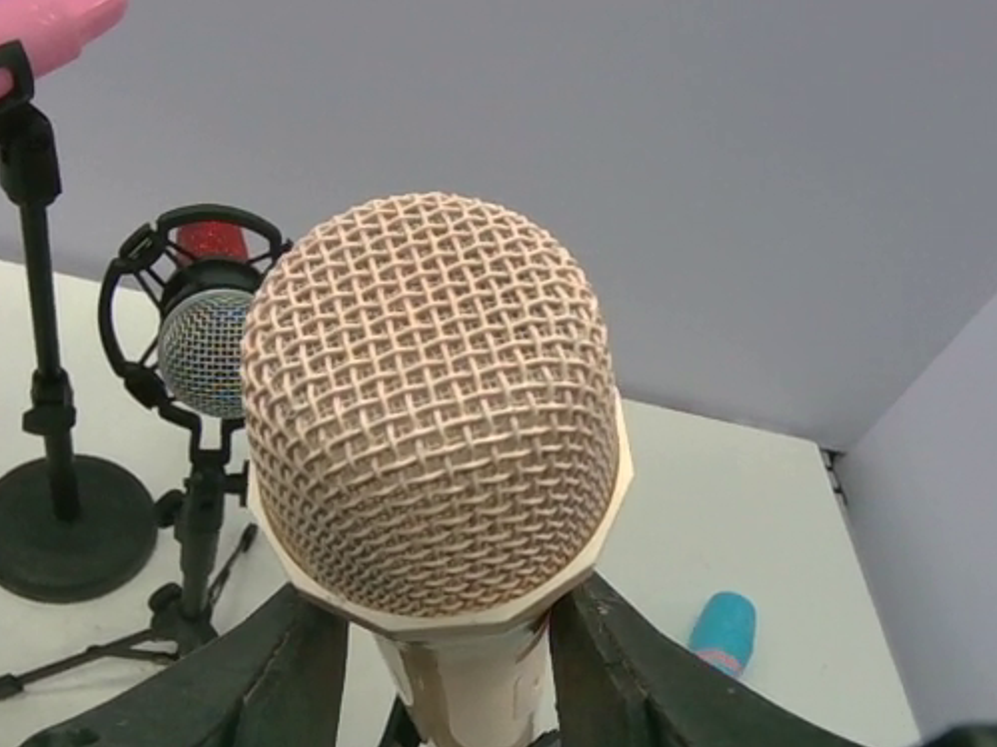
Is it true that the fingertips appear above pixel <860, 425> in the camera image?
no
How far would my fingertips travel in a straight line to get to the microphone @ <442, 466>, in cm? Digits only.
6.6
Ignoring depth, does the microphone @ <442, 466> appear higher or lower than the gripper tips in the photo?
higher
